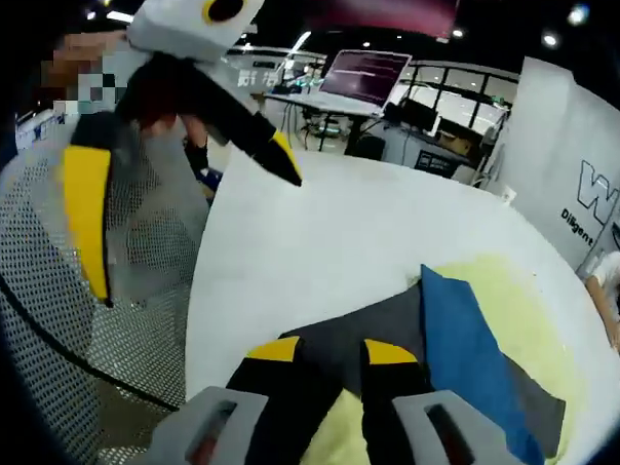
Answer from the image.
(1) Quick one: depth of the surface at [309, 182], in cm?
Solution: It's roughly 24.3 cm from the lens.
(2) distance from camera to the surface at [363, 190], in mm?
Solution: It's 278 mm away.
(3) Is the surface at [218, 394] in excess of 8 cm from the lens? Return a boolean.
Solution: false
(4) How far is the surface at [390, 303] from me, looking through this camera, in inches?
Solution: 6.3 in.
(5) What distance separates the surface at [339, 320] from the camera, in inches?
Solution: The camera is 5.4 in from the surface at [339, 320].
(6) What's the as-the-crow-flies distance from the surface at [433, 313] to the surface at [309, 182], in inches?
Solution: Roughly 7.5 in.
